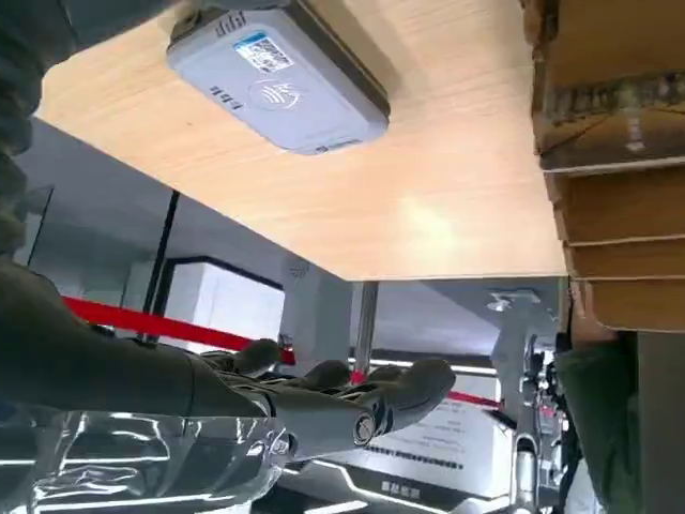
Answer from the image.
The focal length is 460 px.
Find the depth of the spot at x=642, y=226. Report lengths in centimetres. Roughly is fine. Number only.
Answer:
20
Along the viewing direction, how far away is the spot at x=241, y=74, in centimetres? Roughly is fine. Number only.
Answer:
26
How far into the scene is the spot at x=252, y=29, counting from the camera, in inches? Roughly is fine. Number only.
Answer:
9
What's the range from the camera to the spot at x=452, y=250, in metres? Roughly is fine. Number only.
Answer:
0.57
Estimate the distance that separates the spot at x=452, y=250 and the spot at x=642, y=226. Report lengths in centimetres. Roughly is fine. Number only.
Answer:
37
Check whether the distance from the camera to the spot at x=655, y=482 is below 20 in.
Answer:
Yes
